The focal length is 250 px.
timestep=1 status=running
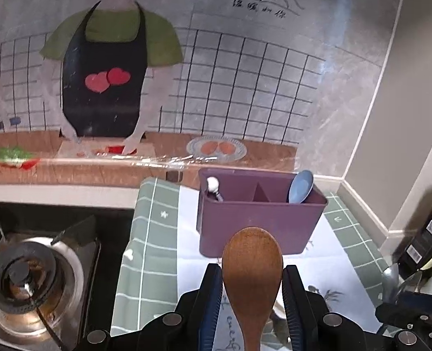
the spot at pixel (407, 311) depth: 136 millimetres
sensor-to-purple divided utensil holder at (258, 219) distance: 342 millimetres
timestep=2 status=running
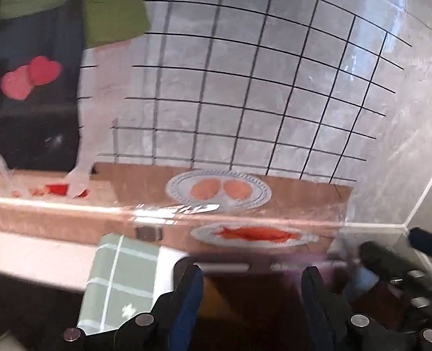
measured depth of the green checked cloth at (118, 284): 241 millimetres
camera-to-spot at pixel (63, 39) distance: 183 millimetres
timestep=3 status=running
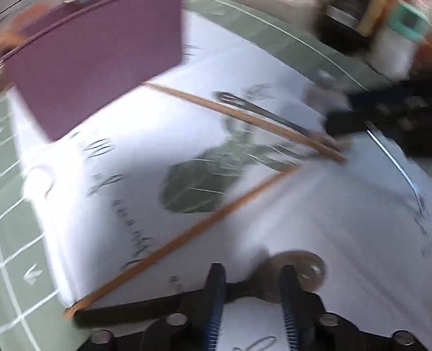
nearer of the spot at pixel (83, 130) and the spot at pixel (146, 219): The spot at pixel (146, 219)
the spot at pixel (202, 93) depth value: 243 millimetres
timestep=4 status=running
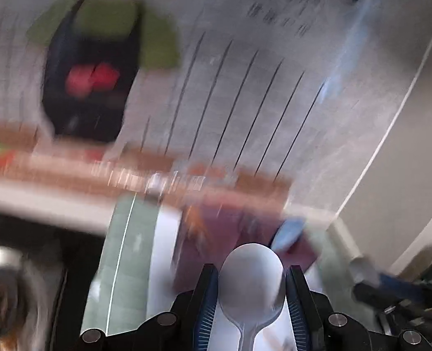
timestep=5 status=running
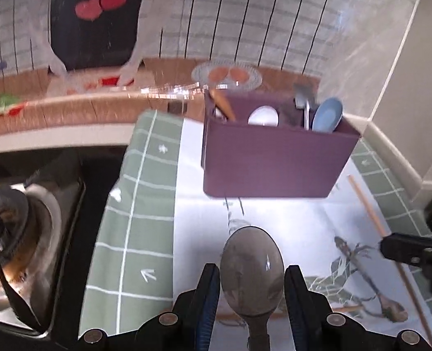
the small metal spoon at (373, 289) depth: 228 millimetres
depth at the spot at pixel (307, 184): 314 millimetres
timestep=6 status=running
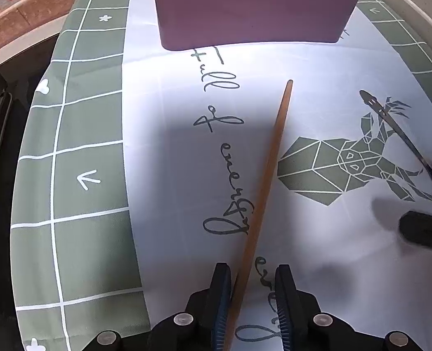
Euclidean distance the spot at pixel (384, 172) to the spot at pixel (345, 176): 37 millimetres
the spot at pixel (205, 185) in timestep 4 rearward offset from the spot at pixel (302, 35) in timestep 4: 133 millimetres
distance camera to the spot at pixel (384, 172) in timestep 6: 155 millimetres
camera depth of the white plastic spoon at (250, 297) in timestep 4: 107 millimetres
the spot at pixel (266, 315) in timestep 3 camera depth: 134 millimetres
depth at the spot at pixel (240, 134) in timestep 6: 164 millimetres
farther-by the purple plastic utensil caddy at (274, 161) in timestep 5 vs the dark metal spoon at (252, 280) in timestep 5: 172 millimetres
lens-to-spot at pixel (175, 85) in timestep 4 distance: 361 millimetres
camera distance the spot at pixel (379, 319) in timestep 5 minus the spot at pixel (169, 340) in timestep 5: 128 millimetres
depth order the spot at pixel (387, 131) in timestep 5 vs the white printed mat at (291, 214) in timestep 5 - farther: The spot at pixel (387, 131) in timestep 5
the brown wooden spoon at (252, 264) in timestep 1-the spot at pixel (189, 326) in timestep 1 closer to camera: The spot at pixel (189, 326) in timestep 1
